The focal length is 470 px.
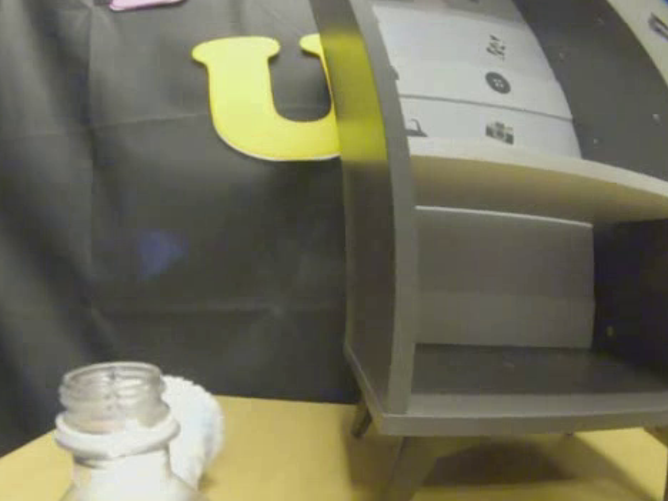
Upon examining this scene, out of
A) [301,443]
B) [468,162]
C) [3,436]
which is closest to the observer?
[468,162]

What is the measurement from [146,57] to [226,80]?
189 millimetres

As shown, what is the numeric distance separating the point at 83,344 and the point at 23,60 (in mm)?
751

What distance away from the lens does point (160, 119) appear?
78.3cm

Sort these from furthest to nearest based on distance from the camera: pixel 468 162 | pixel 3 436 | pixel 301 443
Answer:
pixel 3 436
pixel 301 443
pixel 468 162

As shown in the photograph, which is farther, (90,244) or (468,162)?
(90,244)

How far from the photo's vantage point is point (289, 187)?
0.771 m

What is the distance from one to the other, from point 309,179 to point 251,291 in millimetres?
237

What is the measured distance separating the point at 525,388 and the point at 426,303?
0.688ft

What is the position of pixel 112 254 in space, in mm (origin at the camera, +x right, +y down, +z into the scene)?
(-398, 1, 757)

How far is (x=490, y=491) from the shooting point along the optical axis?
16.66 inches

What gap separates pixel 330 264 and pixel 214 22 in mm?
605

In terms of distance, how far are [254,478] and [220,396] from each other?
0.332 metres

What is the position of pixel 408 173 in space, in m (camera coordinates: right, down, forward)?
(0.053, -0.058, 0.301)

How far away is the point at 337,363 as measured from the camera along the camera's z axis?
0.745m

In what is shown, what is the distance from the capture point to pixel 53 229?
29.26 inches

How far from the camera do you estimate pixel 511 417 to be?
30.5cm

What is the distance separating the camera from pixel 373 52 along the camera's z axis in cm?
29.8

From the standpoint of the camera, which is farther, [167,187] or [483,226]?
[167,187]

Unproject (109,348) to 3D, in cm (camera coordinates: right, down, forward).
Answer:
(-41.3, 20.6, 75.1)

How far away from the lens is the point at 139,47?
81.4 centimetres

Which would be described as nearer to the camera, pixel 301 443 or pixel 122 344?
pixel 301 443

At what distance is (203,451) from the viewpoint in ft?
1.253
